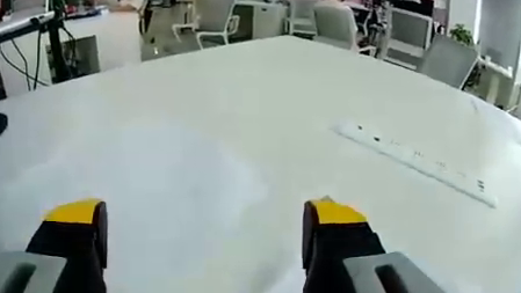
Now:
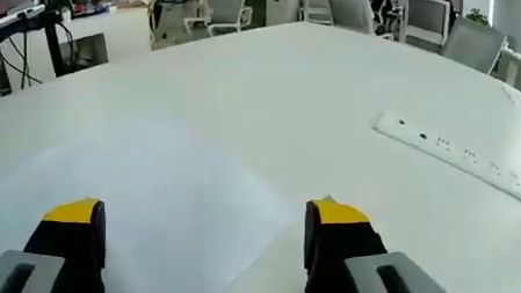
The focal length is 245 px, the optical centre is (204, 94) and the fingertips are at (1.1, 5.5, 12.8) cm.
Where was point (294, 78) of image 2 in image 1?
[277, 88]
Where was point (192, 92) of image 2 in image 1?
[193, 97]
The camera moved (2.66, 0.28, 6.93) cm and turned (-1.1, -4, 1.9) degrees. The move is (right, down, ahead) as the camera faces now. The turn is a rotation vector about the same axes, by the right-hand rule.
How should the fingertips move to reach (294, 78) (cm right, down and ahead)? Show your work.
Match in image 1: (277, 88)
Lens distortion: small
Corrected for the turn = (277, 88) rotated by (1.1, 4, -1.9) degrees = (296, 80)
Disparity in x = 296 − 294 = 2 px, too small to triangulate
Depth by eye ≈ 34.7 cm
Right of the camera ≈ 13.3 cm
Down from the camera ≈ -2.4 cm
Offset = (right, down, depth) − fingertips = (13.3, -2.4, 34.7) − (1.1, 5.5, 12.8) = (12.2, -7.9, 21.9) cm
Between the fingers? no
